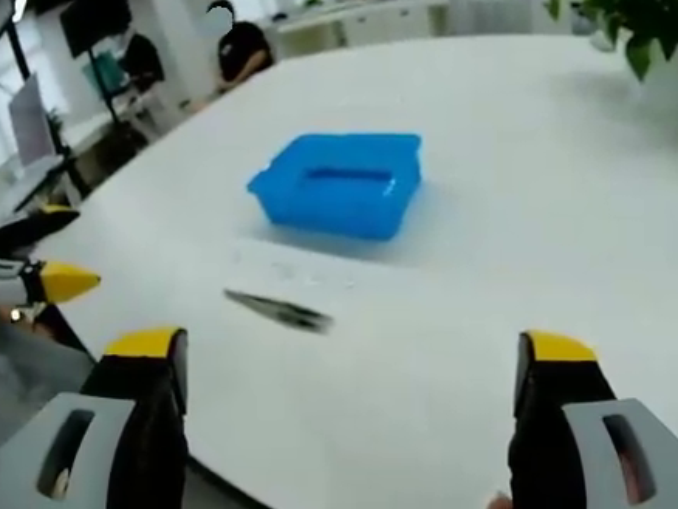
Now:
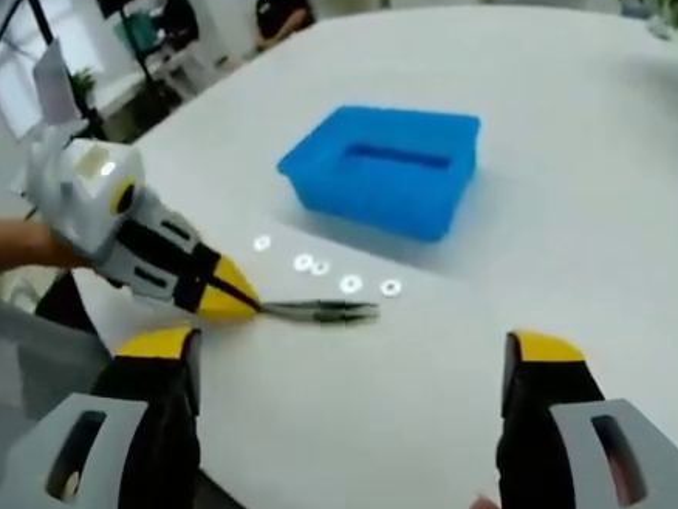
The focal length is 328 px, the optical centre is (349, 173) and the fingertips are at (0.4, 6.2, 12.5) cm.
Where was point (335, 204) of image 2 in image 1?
[299, 217]
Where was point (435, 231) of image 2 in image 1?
[386, 232]
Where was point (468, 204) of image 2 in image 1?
[415, 209]
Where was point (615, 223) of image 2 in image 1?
[553, 213]
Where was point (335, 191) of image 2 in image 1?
[298, 206]
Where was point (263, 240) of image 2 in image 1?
[235, 254]
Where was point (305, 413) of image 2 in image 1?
[283, 401]
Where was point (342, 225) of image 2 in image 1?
[306, 234]
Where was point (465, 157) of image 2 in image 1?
[409, 169]
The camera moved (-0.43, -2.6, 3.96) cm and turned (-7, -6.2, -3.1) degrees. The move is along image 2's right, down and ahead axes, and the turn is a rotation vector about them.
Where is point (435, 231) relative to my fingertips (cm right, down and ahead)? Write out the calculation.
In image 1: (386, 232)
Lens distortion: small
Corrected for the turn = (386, 232) rotated by (7, 6.2, 3.1) degrees = (420, 195)
Disparity in y = 195 - 231 = -36 px
Pixels from centre = 195 - 173 = 22 px
Depth = (focal length · move down - pixels from centre · move ahead) / disparity = (328 · (-2.6) - 22 · 3.96) / (-36) = (-852.8 - 87.12) / (-36) = -939.92 / (-36) = 26.1 cm
Right of the camera ≈ 7.1 cm
Down from the camera ≈ 4.8 cm
Offset = (right, down, depth) - fingertips = (7.1, 4.8, 26.1) - (0.4, 6.2, 12.5) = (6.7, -1.4, 13.6) cm
Would closing now pinch that exact spot? no
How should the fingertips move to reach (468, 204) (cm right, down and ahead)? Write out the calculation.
In image 1: (415, 209)
Lens distortion: small
Corrected for the turn = (415, 209) rotated by (7, 6.2, 3.1) degrees = (451, 174)
Disparity in y = 174 - 204 = -30 px
Pixels from centre = 174 - 173 = 1 px
Depth = (focal length · move down - pixels from centre · move ahead) / disparity = (328 · (-2.6) - 1 · 3.96) / (-30) = (-852.8 - 3.96) / (-30) = -856.76 / (-30) = 28.6 cm
Right of the camera ≈ 10.9 cm
Down from the camera ≈ 2.9 cm
Offset = (right, down, depth) - fingertips = (10.9, 2.9, 28.6) - (0.4, 6.2, 12.5) = (10.5, -3.3, 16.1) cm
Would closing now pinch that exact spot? no
